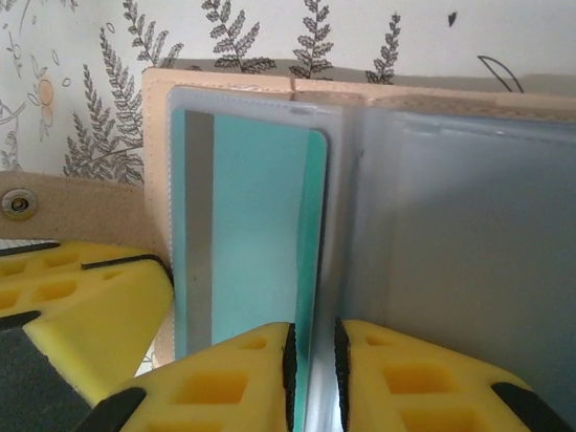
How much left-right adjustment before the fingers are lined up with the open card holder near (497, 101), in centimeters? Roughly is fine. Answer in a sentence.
The TCP must translate sideways to align with the open card holder near (497, 101), by 3 centimeters right.
